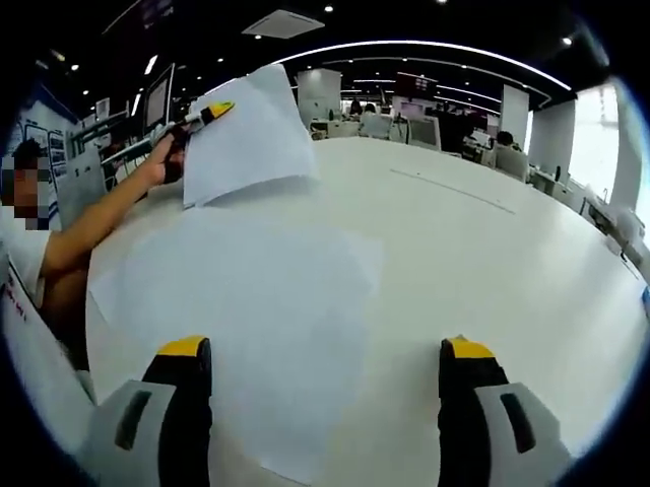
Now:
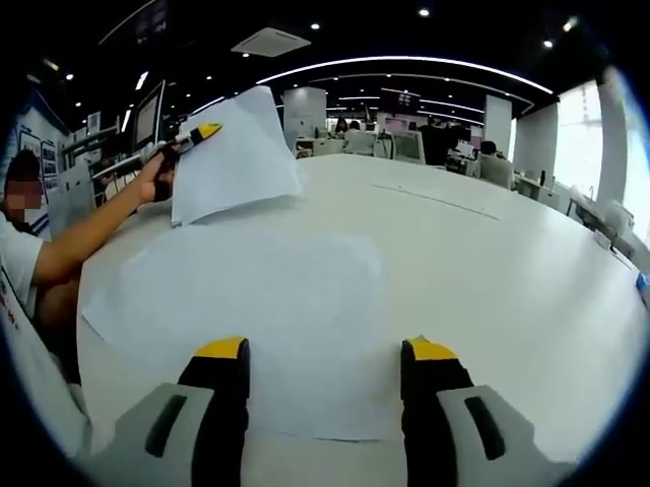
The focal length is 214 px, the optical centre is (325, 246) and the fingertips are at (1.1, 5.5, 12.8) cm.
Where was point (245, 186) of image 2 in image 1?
[257, 166]
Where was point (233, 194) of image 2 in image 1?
[245, 174]
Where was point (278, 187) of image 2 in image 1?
[293, 167]
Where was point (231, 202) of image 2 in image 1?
[243, 184]
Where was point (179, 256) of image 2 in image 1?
[189, 241]
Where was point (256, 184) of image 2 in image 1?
[269, 164]
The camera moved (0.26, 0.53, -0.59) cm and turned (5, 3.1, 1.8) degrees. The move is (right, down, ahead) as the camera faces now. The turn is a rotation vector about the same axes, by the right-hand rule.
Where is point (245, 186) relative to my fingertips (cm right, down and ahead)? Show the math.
In image 1: (257, 166)
Lens distortion: small
With the camera's turn undone = (257, 166) rotated by (-5, -3.1, -1.8) degrees = (244, 188)
Parallax in y = 188 - 186 = 2 px, too small to triangulate
Estimated depth: about 30.7 cm
Right of the camera: about -12.4 cm
Down from the camera: about -9.4 cm
Offset = (right, down, depth) - fingertips = (-12.4, -9.4, 30.7) - (1.1, 5.5, 12.8) = (-13.5, -14.9, 17.9) cm
Is that point where the fingertips would close? no
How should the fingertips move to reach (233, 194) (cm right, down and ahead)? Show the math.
In image 1: (245, 174)
Lens distortion: small
With the camera's turn undone = (245, 174) rotated by (-5, -3.1, -1.8) degrees = (232, 196)
Parallax in y = 196 - 194 = 2 px, too small to triangulate
Estimated depth: about 30.2 cm
Right of the camera: about -14.2 cm
Down from the camera: about -8.1 cm
Offset = (right, down, depth) - fingertips = (-14.2, -8.1, 30.2) - (1.1, 5.5, 12.8) = (-15.3, -13.6, 17.4) cm
Is that point where the fingertips would close? no
